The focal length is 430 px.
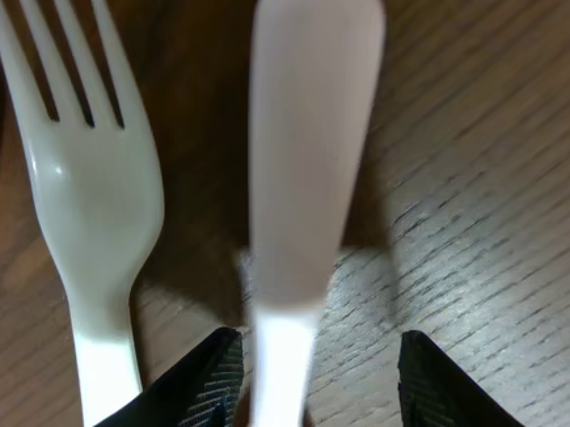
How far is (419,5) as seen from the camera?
0.073 metres

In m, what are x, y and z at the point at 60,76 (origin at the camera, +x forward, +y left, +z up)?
(0.082, 0.041, 0.025)

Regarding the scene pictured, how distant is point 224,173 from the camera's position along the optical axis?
88mm

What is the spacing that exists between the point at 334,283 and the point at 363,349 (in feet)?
0.068

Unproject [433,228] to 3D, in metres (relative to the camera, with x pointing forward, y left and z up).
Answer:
(0.090, -0.032, -0.003)

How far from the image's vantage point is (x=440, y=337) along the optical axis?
0.102 metres

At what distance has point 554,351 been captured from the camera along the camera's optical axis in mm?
102

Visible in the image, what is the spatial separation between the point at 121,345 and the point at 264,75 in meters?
0.073

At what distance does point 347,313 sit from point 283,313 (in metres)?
0.015

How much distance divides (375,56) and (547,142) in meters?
0.039

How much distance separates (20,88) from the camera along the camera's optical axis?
8.3 centimetres

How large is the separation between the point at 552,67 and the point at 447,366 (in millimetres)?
59

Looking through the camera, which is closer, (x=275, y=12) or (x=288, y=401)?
(x=275, y=12)

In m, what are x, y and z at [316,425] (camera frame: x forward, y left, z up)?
(0.117, -0.009, -0.058)

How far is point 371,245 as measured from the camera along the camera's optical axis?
9.3cm

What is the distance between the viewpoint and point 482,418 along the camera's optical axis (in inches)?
2.34

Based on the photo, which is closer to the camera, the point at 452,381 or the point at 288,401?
the point at 452,381

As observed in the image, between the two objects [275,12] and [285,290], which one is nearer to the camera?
[275,12]

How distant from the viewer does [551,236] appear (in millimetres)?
89

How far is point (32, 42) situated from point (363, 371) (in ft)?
0.333

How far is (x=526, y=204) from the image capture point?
87mm
